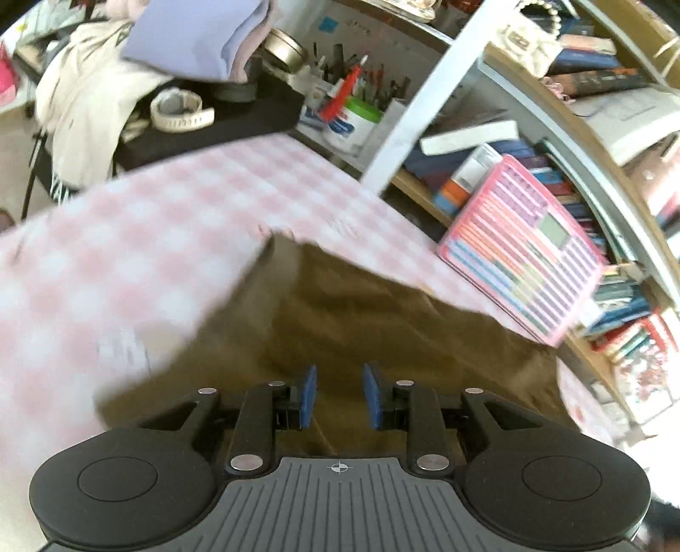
Camera-to-pink keyboard toy near (523, 250) range? Reply in plain English. I'd estimate 0.473 metres.
Looking at this photo, is the spot at pixel (451, 35) farther from the camera than the spot at pixel (146, 73)? yep
For my depth test, please say which of the pen pot near (353, 123) and the spot at pixel (130, 121) is the farther object. Reply in plain English. The more distant is the pen pot near (353, 123).
Give me the difference in range between the spot at pixel (242, 111) and the spot at pixel (82, 316), the first being farther. Reply in plain English. 0.224 metres behind.
what depth is the spot at pixel (227, 40) at
Reply in plain English. 0.302 metres from the camera.
How far does the spot at pixel (152, 200) lie from the point of view of this shot? Reply in plain English. Maybe 0.270 metres.
